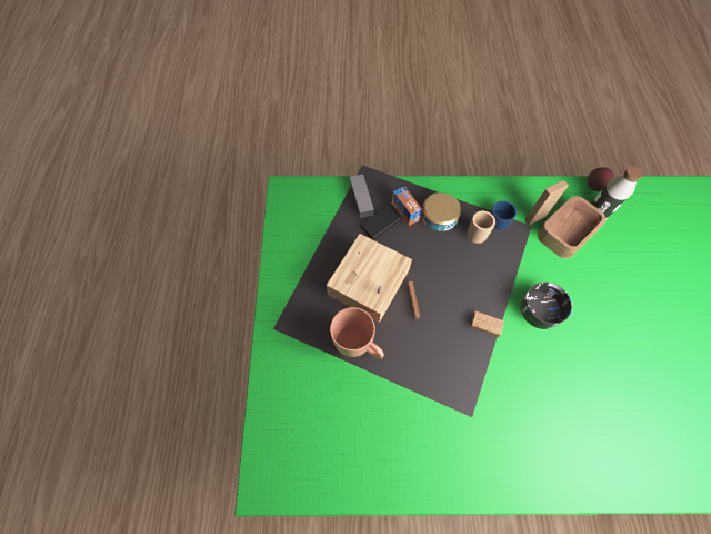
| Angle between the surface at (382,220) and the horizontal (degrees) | 1 |
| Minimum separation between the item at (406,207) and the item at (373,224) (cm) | 0.8 |
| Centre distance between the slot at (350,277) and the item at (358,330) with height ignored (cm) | 11.5 |
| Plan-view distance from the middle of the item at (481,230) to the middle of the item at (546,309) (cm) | 21.1 |
